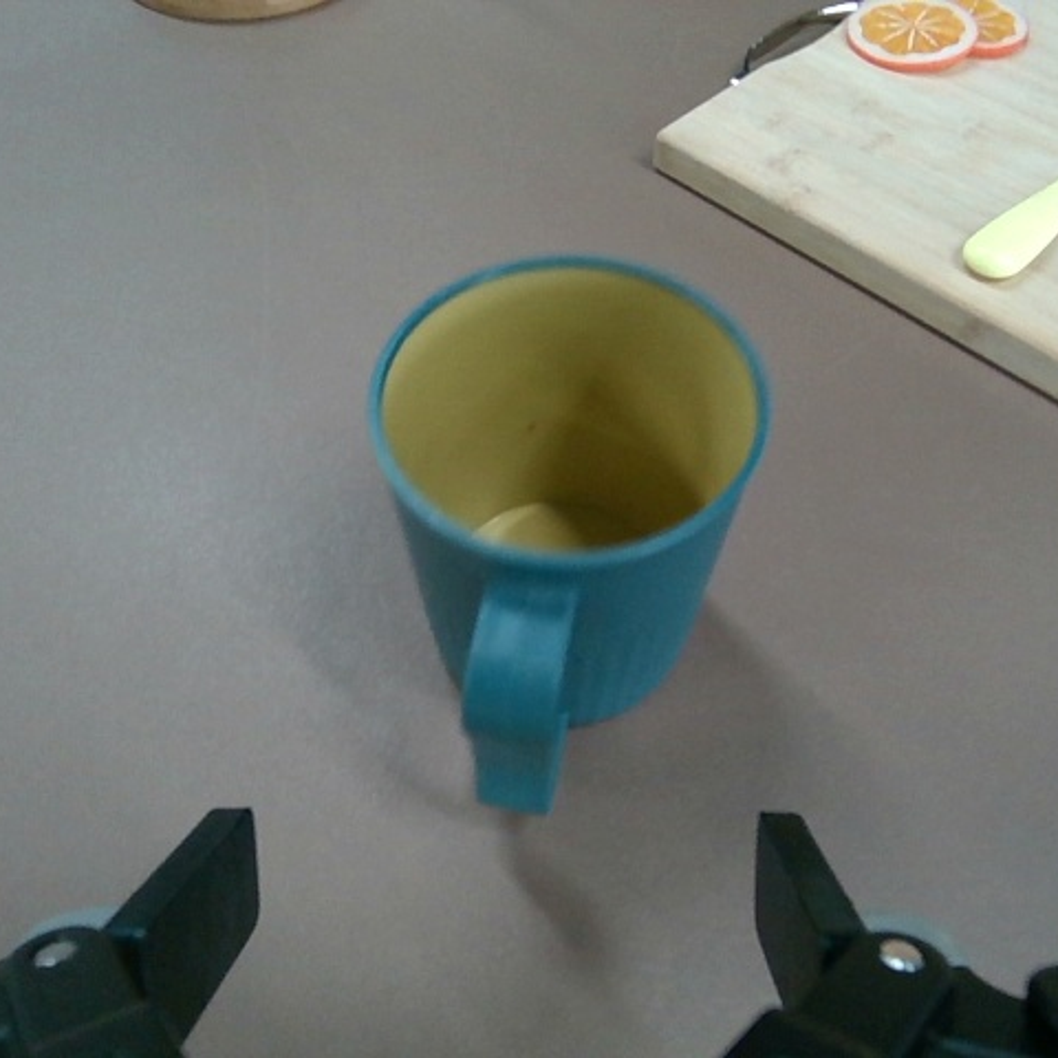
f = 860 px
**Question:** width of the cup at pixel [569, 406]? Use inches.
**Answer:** 3

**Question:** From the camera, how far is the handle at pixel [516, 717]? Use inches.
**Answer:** 6

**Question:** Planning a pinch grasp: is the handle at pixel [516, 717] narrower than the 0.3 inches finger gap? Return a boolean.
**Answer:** False

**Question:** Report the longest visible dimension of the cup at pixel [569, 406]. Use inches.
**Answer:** 4

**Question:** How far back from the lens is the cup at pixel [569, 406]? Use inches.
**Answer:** 9

